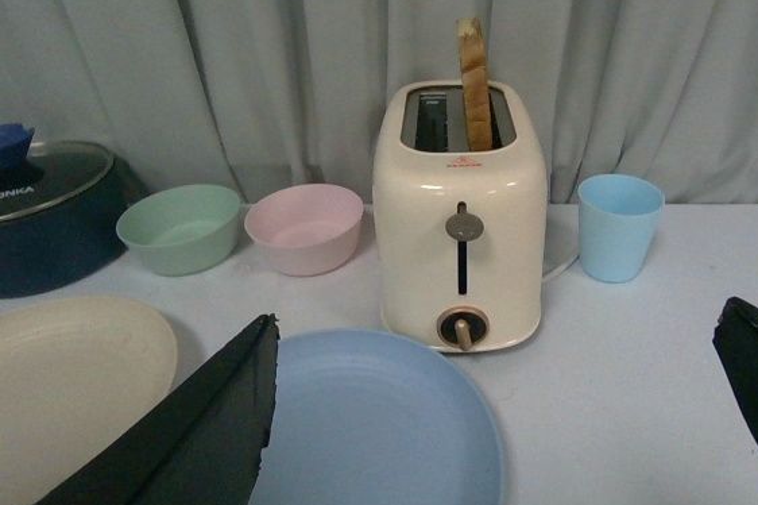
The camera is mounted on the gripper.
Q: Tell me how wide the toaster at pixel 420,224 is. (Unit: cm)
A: My estimate is 12.3 cm.
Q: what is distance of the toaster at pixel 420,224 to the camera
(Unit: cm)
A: Around 36.9 cm.
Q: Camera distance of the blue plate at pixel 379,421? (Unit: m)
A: Around 0.378 m.
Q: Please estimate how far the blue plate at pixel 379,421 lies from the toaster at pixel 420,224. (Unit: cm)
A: It's about 14.3 cm.
